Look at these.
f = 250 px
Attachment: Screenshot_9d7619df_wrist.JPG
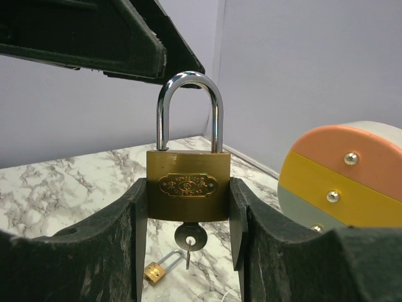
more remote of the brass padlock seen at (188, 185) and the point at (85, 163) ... the point at (85, 163)
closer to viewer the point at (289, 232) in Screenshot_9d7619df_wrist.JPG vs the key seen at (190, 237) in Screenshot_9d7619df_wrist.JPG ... the point at (289, 232) in Screenshot_9d7619df_wrist.JPG
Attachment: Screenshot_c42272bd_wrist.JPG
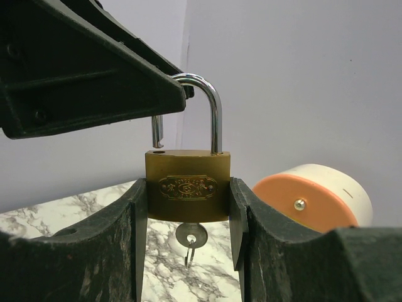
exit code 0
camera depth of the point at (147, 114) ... 12.5 cm
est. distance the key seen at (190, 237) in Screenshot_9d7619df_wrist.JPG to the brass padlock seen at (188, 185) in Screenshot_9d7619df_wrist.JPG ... 3.6 cm
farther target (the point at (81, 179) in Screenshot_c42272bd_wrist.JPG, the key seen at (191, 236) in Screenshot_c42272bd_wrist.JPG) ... the point at (81, 179) in Screenshot_c42272bd_wrist.JPG
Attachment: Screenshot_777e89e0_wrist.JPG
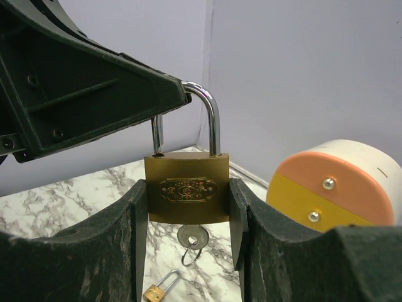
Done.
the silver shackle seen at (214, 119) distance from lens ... 13.9 cm
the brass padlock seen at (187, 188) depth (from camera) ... 13.5 cm
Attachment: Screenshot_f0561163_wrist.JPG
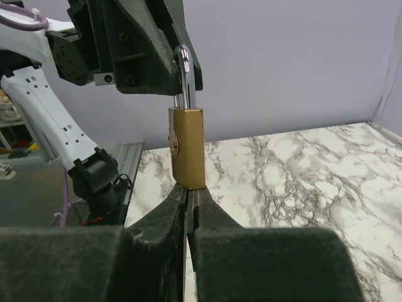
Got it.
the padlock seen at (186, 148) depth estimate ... 12.5 cm
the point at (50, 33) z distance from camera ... 29.2 cm
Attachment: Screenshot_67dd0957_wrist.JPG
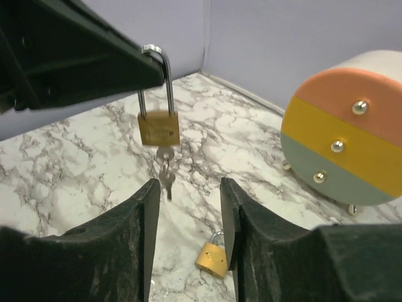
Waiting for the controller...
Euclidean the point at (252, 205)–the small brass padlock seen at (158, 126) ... 11.1 cm
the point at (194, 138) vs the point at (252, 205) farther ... the point at (194, 138)
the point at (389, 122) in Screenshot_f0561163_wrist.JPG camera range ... 73.2 cm
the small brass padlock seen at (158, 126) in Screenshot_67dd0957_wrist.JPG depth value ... 18.7 cm
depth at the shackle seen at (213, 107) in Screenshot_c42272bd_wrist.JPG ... 13.5 cm
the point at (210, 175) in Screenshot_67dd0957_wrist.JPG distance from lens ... 52.8 cm
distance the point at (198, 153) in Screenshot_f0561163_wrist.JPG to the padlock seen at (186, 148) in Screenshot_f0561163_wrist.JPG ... 0.7 cm
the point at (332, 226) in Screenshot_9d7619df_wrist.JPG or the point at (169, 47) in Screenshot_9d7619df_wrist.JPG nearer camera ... the point at (169, 47) in Screenshot_9d7619df_wrist.JPG
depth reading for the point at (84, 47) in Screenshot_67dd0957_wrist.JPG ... 14.8 cm
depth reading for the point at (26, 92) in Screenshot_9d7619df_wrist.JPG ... 58.2 cm
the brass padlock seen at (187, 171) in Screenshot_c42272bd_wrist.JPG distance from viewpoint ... 13.0 cm
